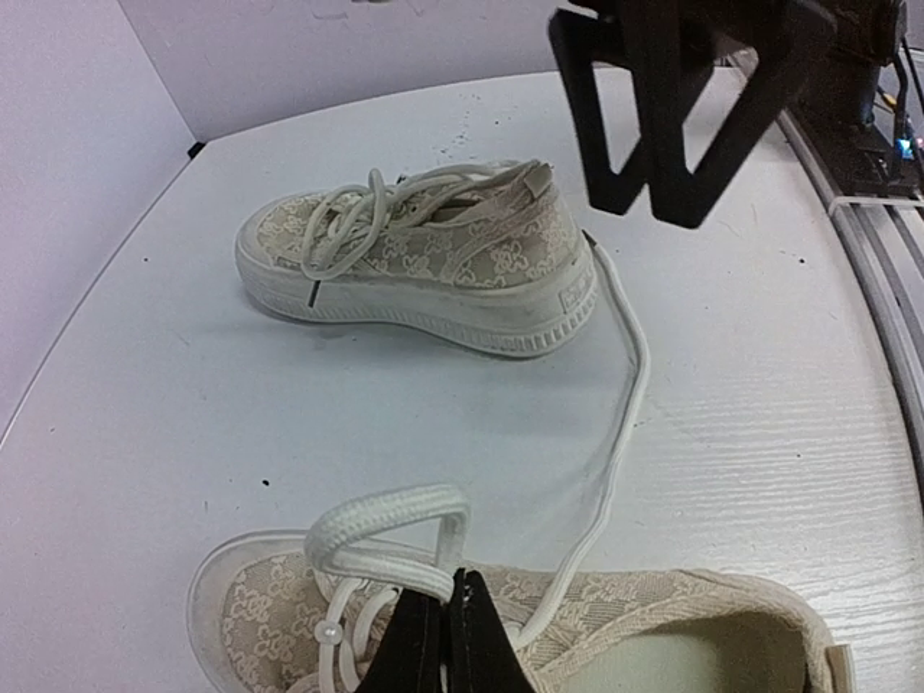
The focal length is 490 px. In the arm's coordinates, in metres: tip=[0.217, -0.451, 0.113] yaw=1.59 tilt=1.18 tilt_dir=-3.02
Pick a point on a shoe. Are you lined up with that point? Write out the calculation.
Shoe: at (469, 256)
Where the gripper would land if it went straight down: (518, 637)
Gap right in the picture ≈ -0.002 m
Gap up in the picture ≈ 0.156 m
Picture right, in the arm's axes = (cos(yaw), sin(yaw)) = (cos(1.59), sin(1.59)) = (-0.019, 1.000)
Picture up, in the arm's axes = (-sin(yaw), cos(yaw)) = (-1.000, -0.019)
Move = gap right * picture right + gap up * picture up = -0.002 * (-0.019, 1.000) + 0.156 * (-1.000, -0.019) = (-0.156, -0.005) m
New position = tip + move = (0.217, -0.451) + (-0.156, -0.005) = (0.061, -0.456) m
Distance to move = sqrt((-0.156)^2 + (-0.005)^2) = 0.156 m
Lined up (within 0.02 m)? 0.156 >= 0.02, so no
